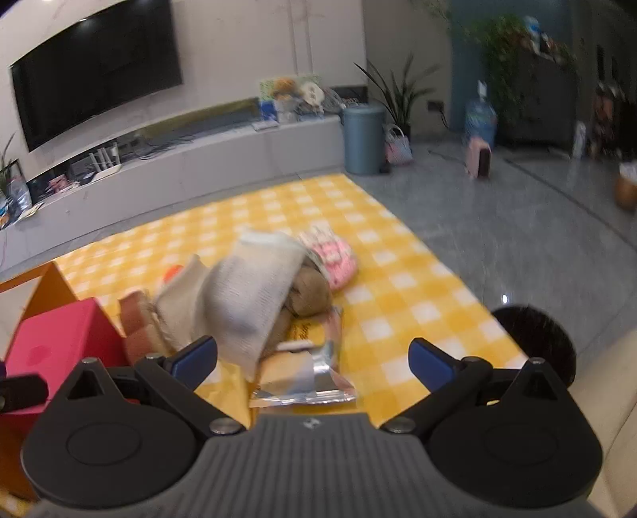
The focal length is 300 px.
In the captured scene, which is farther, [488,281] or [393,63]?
[393,63]

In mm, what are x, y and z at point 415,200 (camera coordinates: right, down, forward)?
(489, -331, 1371)

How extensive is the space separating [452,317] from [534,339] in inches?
14.78

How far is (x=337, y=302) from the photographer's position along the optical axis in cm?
34.4

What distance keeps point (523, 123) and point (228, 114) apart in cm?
235.4

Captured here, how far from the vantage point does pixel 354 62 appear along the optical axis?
1629mm

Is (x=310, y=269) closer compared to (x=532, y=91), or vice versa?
(x=310, y=269)

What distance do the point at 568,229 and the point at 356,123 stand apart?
126.6 cm

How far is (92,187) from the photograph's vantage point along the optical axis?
1.38 m

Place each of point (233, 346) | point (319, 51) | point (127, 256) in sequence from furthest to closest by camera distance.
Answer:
point (319, 51), point (127, 256), point (233, 346)

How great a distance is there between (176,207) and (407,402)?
167.8cm

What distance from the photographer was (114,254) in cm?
47.9

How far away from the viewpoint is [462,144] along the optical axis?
2087 millimetres

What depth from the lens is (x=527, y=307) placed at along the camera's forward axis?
1.625 ft

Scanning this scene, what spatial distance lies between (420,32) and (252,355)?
2360mm

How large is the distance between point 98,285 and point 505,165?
7.571 feet

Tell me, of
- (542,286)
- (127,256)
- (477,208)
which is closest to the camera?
(127,256)

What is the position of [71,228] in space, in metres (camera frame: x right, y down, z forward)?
(-1.586, -0.263, 1.452)

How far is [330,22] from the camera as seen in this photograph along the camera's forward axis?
1.42m

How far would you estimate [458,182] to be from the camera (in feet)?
4.95

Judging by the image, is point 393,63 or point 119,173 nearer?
point 119,173

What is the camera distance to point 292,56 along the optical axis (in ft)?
4.97

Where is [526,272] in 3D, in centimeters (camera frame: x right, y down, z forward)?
(78.4, 1.6, 90.1)
